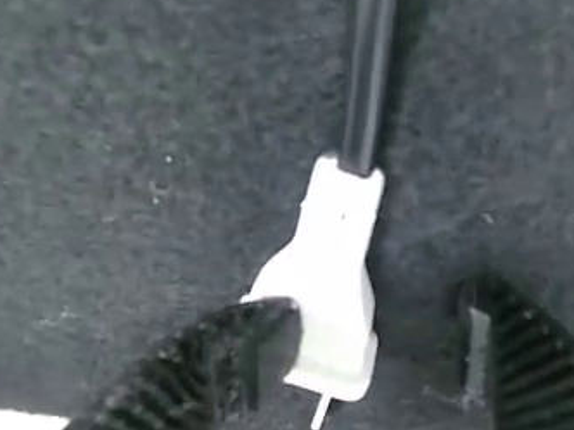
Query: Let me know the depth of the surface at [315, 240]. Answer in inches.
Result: 4.7 inches from the camera.
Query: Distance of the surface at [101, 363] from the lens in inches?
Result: 6.2 inches or so.
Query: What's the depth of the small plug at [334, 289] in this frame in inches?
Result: I'd say 4.9 inches.
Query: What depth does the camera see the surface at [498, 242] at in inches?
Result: Around 4.4 inches.
